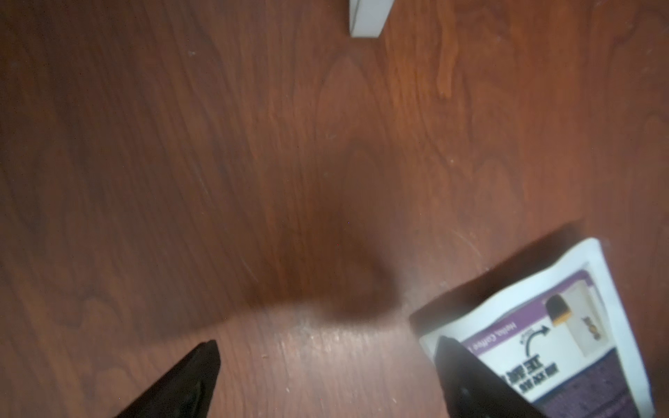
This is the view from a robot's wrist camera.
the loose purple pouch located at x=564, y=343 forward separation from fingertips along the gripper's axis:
18 mm
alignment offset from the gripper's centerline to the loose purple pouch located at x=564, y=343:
right by 123 mm, then down by 23 mm
